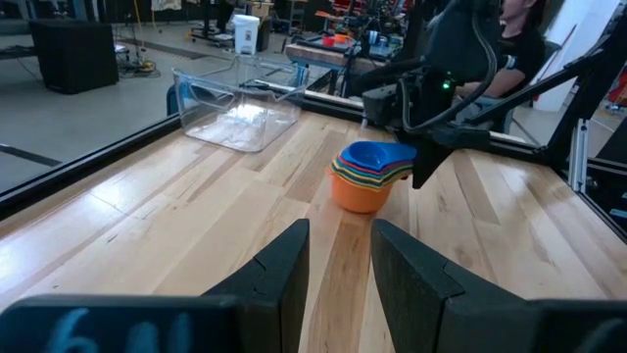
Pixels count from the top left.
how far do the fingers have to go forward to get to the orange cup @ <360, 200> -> The approach depth from the fingertips to the orange cup @ <360, 200> is about 27.2cm.
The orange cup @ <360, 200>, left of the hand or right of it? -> Horizontally, the orange cup @ <360, 200> is offset from the gripper to the right.
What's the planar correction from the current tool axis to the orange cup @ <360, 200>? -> The alignment correction needed for the orange cup @ <360, 200> in the end effector's frame is 4.5cm to the right and 10.7cm down.
